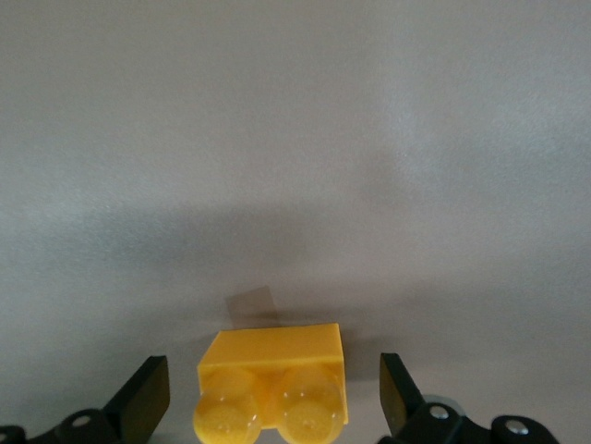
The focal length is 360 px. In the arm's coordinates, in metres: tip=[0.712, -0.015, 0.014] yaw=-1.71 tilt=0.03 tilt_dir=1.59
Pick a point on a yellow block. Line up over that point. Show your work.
Yellow block: at (265, 378)
Going straight down, the gripper lands at: (275, 361)
Offset right in the image ≈ -0.004 m
Offset up in the image ≈ -0.004 m
Image right, in the arm's axes = (cos(yaw), sin(yaw)) = (cos(-1.71), sin(-1.71)) = (-0.139, -0.990)
Image up, in the arm's axes = (-sin(yaw), cos(yaw)) = (0.990, -0.139)
Move = offset right * image right + offset up * image up = -0.004 * (-0.139, -0.990) + (-0.004) * (0.990, -0.139) = (-0.003, 0.005) m
Target = tip + move = (0.712, -0.015) + (-0.003, 0.005) = (0.709, -0.010) m
Length of the move = sqrt((-0.003)^2 + 0.005^2) = 0.006 m
Lined up already (within 0.02 m)? 0.006 < 0.02, so yes
